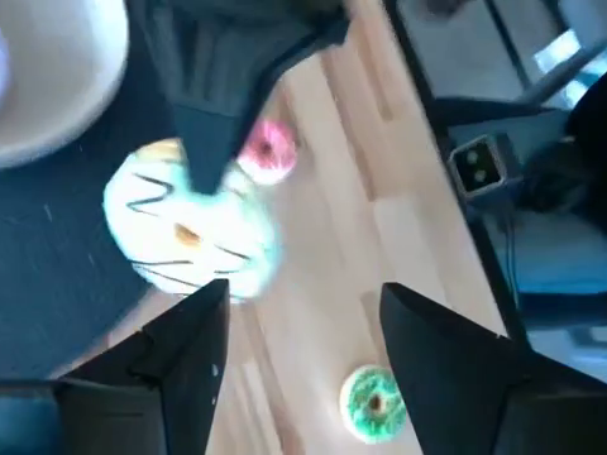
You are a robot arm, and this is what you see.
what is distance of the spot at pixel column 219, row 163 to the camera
Approximately 163 mm.
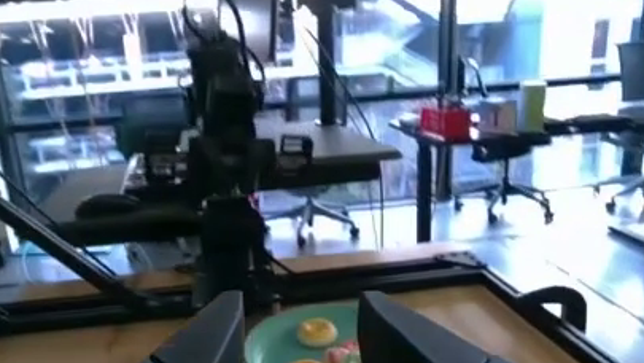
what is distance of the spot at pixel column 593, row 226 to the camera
Approximately 3422 mm.
